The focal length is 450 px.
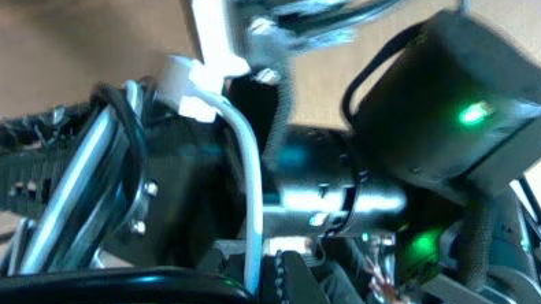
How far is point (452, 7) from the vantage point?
30.33 inches

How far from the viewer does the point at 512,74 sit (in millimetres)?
176

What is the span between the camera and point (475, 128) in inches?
6.73

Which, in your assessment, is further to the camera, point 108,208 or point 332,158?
point 332,158

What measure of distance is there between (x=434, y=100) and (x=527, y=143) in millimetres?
43

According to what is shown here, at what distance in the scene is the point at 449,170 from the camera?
0.625 ft

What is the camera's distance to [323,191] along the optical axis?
20.2cm

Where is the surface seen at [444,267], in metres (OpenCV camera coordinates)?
(0.080, 0.053, 0.212)

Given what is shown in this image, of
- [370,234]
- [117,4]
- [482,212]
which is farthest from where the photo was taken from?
[117,4]

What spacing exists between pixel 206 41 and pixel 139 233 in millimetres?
81

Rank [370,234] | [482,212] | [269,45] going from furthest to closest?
[370,234] → [482,212] → [269,45]

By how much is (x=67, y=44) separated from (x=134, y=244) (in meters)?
0.325

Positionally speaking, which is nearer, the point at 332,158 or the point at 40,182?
the point at 40,182

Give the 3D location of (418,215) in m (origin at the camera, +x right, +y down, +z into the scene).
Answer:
(0.074, 0.032, 0.229)

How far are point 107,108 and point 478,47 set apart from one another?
0.490 ft

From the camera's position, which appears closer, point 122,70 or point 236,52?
point 236,52

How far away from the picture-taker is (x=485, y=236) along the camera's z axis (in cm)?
20.4

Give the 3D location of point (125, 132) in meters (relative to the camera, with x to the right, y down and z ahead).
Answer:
(-0.054, -0.008, 0.165)

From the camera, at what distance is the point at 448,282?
20.9cm

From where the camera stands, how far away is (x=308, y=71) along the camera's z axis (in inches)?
35.76

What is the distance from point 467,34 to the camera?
0.182 meters

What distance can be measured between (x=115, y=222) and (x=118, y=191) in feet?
0.042

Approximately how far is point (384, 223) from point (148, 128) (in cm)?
12.5
